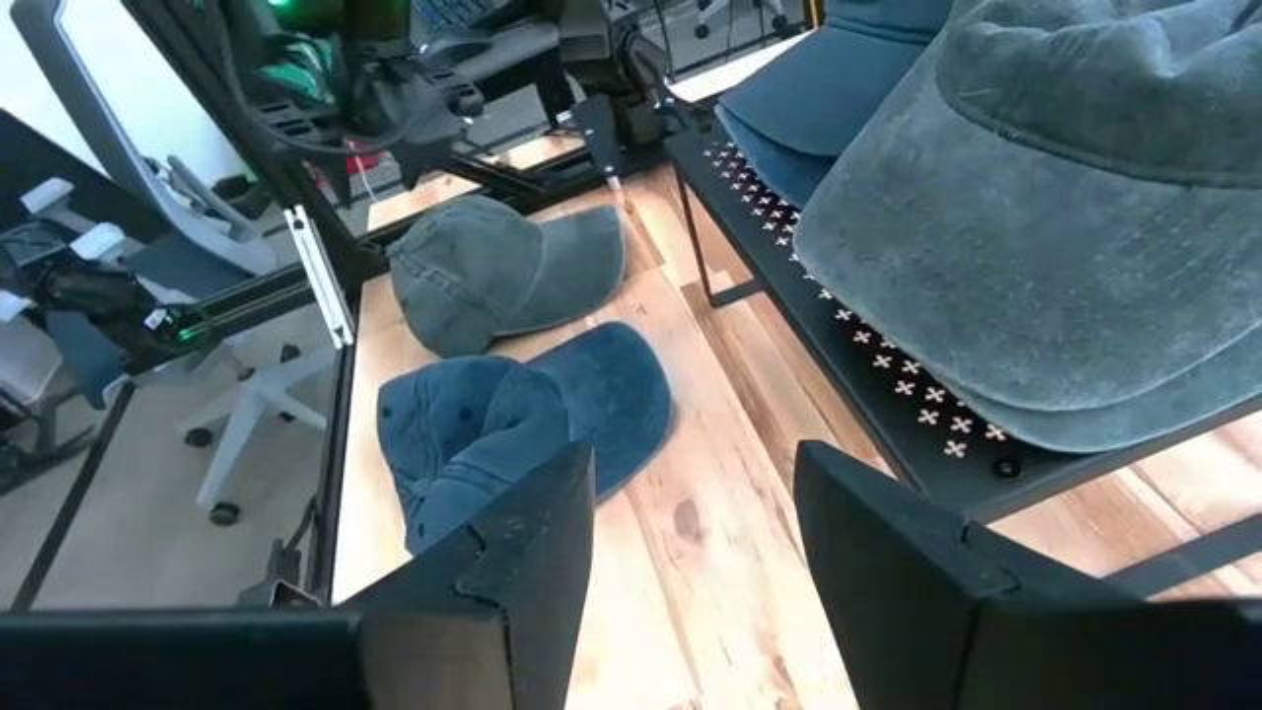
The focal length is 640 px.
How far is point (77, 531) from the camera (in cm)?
202.7
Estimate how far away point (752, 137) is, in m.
0.334
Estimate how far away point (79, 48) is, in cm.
133.3
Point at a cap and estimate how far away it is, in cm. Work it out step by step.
Position in the image: (497, 275)
Opposite edges: (400, 300), (621, 221)
Size in pixels = √((621 − 400)² + (300 − 221)²) = 235 px
Physical size ≈ 21.2 cm
Depth = focal length × physical size / size in pixels = 640 × 21.2 / 235 = 57.7 cm
